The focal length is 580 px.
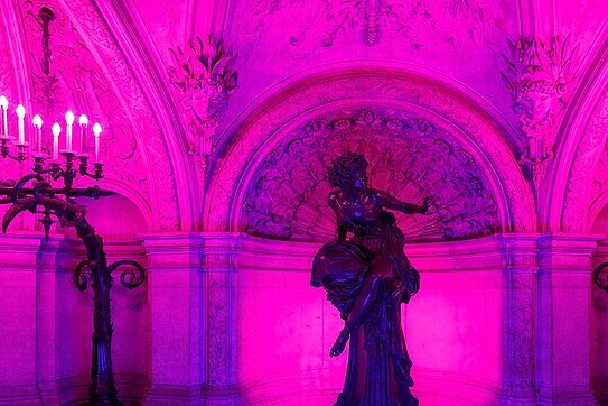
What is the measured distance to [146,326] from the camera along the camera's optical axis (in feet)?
22.9

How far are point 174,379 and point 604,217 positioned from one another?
5.10 meters

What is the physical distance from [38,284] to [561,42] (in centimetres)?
587

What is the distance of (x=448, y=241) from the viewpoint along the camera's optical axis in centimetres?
697

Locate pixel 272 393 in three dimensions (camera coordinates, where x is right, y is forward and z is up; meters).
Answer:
(-0.36, 6.96, -2.29)

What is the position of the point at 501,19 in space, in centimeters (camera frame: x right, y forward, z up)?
(200, 581, 183)

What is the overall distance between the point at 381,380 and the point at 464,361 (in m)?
1.71

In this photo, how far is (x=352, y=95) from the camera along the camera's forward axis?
254 inches

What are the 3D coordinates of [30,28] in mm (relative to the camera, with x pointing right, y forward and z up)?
(-2558, 6375, 1638)

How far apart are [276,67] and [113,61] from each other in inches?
61.8

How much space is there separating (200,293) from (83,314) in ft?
5.30

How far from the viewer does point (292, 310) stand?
7356 mm

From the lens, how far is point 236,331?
6.39 meters

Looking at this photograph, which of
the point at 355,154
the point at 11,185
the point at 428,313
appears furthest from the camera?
the point at 428,313

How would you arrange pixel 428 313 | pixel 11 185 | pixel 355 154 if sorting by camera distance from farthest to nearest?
pixel 428 313 > pixel 355 154 > pixel 11 185

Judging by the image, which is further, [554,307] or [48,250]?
[48,250]

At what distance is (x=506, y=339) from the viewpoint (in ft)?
19.2

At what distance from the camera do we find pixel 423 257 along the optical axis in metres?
7.25

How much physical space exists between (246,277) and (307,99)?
6.93ft

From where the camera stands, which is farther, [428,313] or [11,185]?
[428,313]

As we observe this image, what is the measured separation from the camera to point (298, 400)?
7.19 metres

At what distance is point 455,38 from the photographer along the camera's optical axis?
6059mm
